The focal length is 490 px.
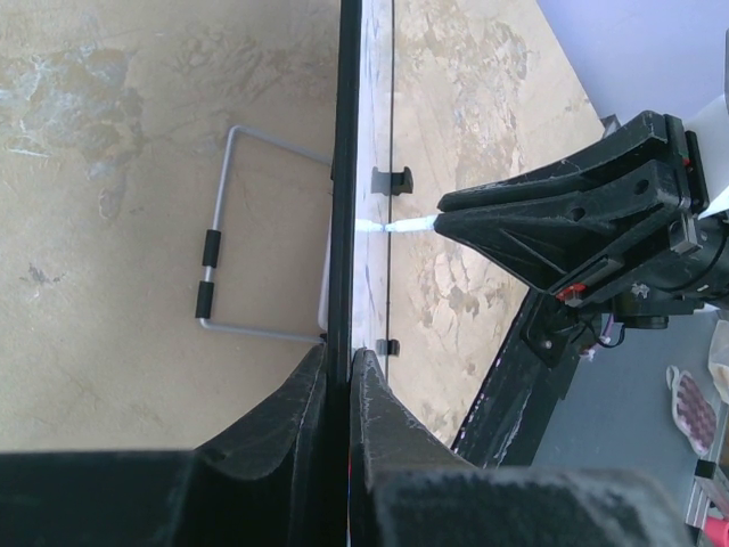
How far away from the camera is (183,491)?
0.034 metres

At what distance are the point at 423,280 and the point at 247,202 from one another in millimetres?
189

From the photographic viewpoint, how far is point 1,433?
0.906 feet

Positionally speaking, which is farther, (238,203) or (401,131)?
(401,131)

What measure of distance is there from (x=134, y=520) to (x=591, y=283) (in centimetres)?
27.7

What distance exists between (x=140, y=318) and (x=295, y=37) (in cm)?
26.1

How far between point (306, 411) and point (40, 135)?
0.298 m

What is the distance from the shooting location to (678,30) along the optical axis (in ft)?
1.943

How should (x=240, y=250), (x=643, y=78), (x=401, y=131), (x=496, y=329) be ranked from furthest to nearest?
(x=643, y=78) → (x=496, y=329) → (x=401, y=131) → (x=240, y=250)

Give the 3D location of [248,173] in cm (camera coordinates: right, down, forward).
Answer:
(-8.9, -7.7, 37.8)

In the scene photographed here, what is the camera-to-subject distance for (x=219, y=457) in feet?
0.227

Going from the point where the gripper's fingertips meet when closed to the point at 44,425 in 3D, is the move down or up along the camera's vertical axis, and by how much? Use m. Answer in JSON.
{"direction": "down", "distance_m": 0.065}

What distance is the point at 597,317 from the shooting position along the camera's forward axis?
595 mm

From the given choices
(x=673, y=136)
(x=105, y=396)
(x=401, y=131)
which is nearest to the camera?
(x=673, y=136)

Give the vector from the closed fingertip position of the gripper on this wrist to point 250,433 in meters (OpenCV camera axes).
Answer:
(-0.013, 0.001, -0.066)

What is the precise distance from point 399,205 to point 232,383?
22.2 centimetres

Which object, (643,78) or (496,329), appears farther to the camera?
(643,78)

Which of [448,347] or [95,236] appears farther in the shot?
[448,347]

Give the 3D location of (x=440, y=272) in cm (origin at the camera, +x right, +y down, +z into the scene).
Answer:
(7.6, 0.0, 49.3)

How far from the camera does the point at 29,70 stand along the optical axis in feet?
0.973

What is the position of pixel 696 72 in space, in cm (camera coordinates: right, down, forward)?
(42.7, -25.8, 62.1)

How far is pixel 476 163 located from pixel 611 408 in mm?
390

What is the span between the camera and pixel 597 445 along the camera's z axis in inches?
24.95

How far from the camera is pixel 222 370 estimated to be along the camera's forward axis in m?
0.355

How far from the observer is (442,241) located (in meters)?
0.497

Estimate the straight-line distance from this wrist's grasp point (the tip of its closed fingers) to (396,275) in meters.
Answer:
0.313

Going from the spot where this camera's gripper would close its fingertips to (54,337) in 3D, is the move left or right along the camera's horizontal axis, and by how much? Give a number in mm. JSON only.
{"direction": "left", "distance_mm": 181}
